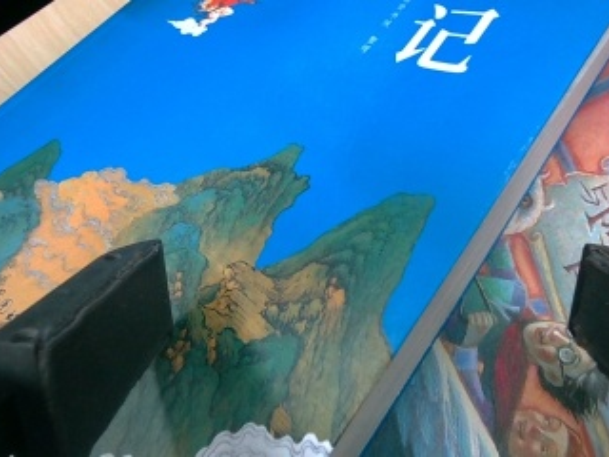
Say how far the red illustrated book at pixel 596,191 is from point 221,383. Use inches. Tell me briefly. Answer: Looks like 4.5 in.
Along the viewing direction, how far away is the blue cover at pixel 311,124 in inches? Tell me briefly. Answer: Approximately 4.2 in.
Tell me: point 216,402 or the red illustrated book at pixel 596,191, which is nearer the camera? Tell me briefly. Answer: Looks like point 216,402.
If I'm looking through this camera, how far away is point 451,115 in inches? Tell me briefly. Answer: Approximately 3.7 in.
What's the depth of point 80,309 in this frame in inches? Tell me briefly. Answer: About 2.5 in.
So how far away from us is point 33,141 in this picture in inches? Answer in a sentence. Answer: It's roughly 6.0 in from the lens.
